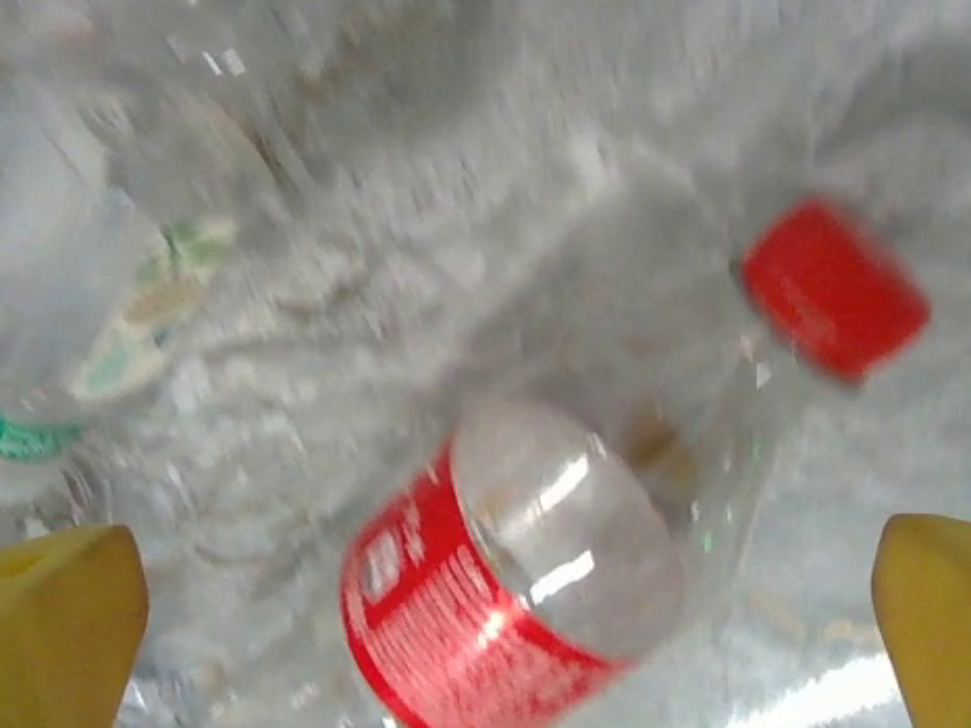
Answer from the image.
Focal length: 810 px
Q: In 'from the camera, the red cap at <836, 290> is on the ___ of the red-labelled bottle at <510, 598>', which option is incorrect, left or right?
A: left
Q: Pushing the red-labelled bottle at <510, 598> over toward the red cap at <836, 290>: left or right, camera view?
A: right
